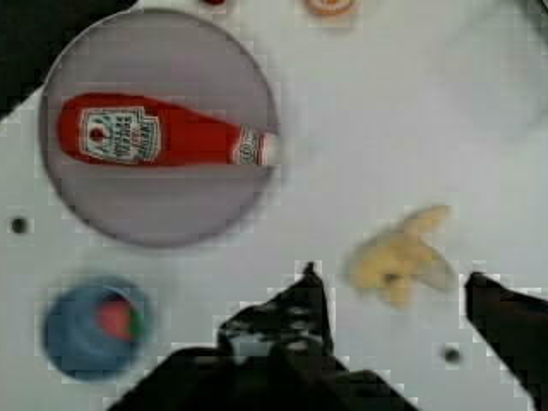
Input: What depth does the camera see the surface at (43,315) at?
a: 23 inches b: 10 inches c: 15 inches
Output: a
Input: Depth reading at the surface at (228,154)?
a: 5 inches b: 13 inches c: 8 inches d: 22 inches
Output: d
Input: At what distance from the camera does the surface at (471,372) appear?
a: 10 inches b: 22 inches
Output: b
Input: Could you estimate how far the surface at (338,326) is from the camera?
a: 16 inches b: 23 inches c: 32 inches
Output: b
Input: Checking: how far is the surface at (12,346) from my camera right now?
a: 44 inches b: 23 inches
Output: b
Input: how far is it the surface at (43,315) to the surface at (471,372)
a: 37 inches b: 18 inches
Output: b
